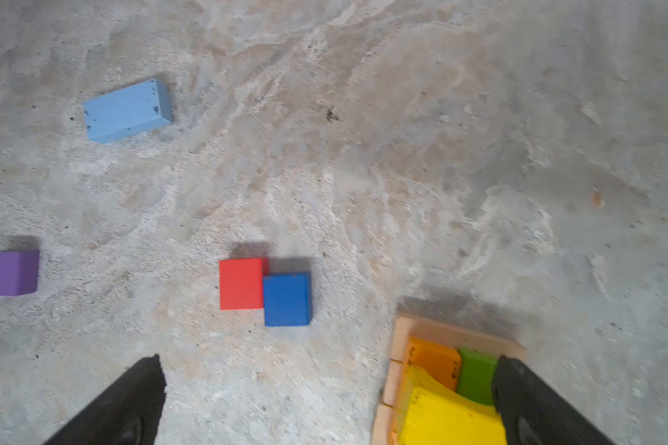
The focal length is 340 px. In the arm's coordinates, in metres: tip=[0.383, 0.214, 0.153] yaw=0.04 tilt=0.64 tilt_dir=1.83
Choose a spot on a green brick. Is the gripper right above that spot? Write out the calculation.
Green brick: pixel (477, 375)
Going straight down, the gripper lands at: (356, 298)
Offset right in the picture ≈ 0.067 m
Offset up in the picture ≈ -0.033 m
Picture right, in the arm's axes = (cos(yaw), sin(yaw)) = (cos(0.04), sin(0.04)) = (0.999, 0.040)
Picture up, in the arm's axes = (-sin(yaw), cos(yaw)) = (-0.040, 0.999)
Move = offset right × picture right + offset up × picture up = 0.067 × (0.999, 0.040) + (-0.033) × (-0.040, 0.999) = (0.068, -0.030) m
New position = tip + move = (0.383, 0.214) + (0.068, -0.030) = (0.451, 0.184) m
Distance to move = √(0.068² + (-0.030)²) = 0.074 m
Lined up (within 0.02 m)? 0.074 ≥ 0.02, so no
